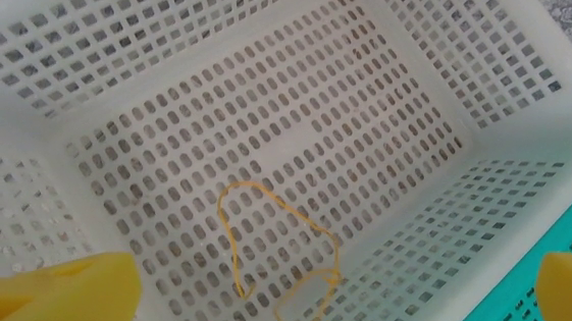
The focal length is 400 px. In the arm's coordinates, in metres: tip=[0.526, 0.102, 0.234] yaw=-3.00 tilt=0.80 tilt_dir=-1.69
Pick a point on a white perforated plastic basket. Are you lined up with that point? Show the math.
White perforated plastic basket: at (490, 33)
Spot straight below the gripper: (262, 263)
Gap right in the image ≈ 0.150 m
Gap up in the image ≈ 0.160 m
Image right, in the arm's axes = (cos(yaw), sin(yaw)) = (cos(-3.00), sin(-3.00)) = (-0.990, -0.141)
Image up, in the arm's axes = (-sin(yaw), cos(yaw)) = (0.141, -0.990)
Move = gap right * image right + gap up * image up = 0.150 * (-0.990, -0.141) + 0.160 * (0.141, -0.990) = (-0.126, -0.180) m
Goal = tip + move = (0.526, 0.102) + (-0.126, -0.180) = (0.400, -0.078) m
Length of the move = sqrt((-0.126)^2 + (-0.180)^2) = 0.220 m
Lined up (within 0.02 m)? 0.220 >= 0.02, so no
